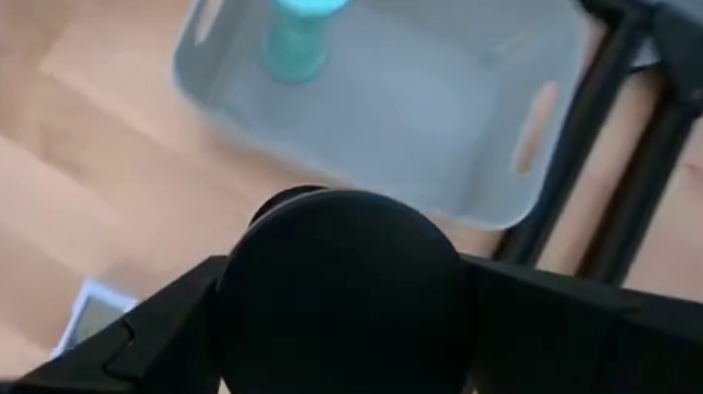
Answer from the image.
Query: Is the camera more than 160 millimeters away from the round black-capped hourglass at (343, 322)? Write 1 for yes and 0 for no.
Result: 0
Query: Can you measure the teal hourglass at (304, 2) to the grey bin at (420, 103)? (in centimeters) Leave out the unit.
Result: 13.4
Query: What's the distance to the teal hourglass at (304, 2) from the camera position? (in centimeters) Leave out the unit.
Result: 23.1
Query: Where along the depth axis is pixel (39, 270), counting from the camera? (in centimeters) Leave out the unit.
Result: 27.9
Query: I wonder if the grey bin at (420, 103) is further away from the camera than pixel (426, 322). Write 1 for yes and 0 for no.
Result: 1
